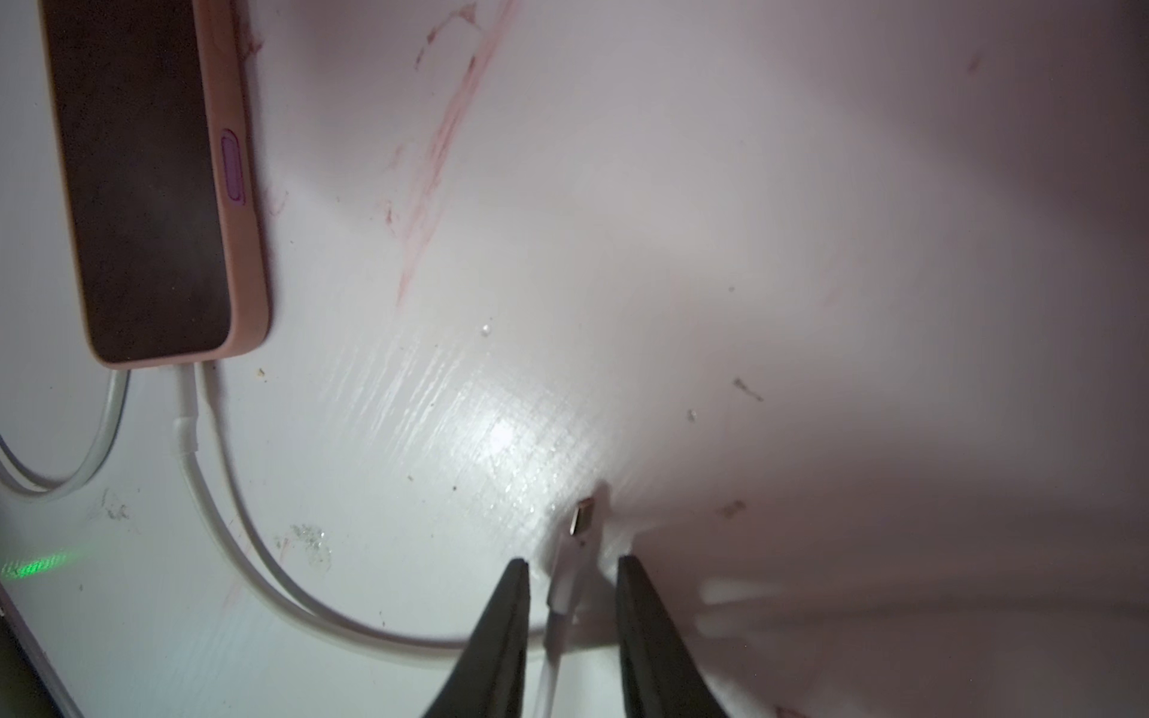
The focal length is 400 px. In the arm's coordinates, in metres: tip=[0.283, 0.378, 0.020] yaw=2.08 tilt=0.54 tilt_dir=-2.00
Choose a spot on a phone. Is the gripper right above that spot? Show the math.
Phone: pixel (141, 58)
Going straight down, the gripper lands at: (575, 572)
Offset right in the picture ≈ -0.136 m
Offset up in the picture ≈ 0.133 m
Picture right, in the arm's axes = (cos(yaw), sin(yaw)) = (cos(2.08), sin(2.08)) = (-0.487, 0.873)
Picture up, in the arm's axes = (-sin(yaw), cos(yaw)) = (-0.873, -0.487)
Move = offset right * picture right + offset up * picture up = -0.136 * (-0.487, 0.873) + 0.133 * (-0.873, -0.487) = (-0.050, -0.183) m
Goal = tip + move = (0.283, 0.378) + (-0.050, -0.183) = (0.233, 0.195) m
Length of the move = sqrt((-0.050)^2 + (-0.183)^2) = 0.190 m
Lined up (within 0.02 m)? 0.190 >= 0.02, so no
